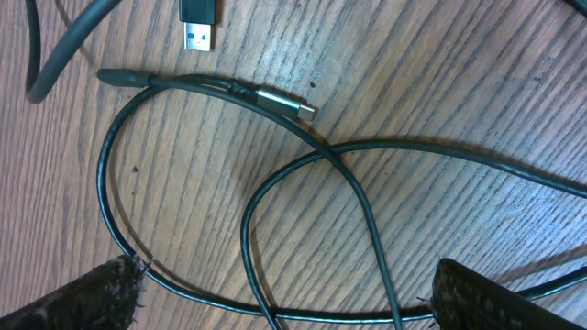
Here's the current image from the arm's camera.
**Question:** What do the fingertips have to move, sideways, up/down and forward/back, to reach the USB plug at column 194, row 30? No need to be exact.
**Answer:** Left: 0.05 m, up: 0.07 m, forward: 0.08 m.

